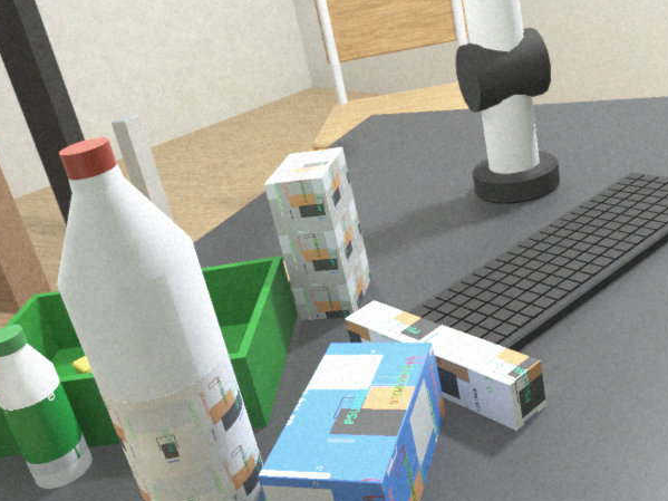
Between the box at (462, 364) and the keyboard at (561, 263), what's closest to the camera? The box
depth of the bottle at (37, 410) 26.0 inches
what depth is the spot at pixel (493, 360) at 25.3 inches
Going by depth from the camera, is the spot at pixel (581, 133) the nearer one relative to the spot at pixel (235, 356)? No
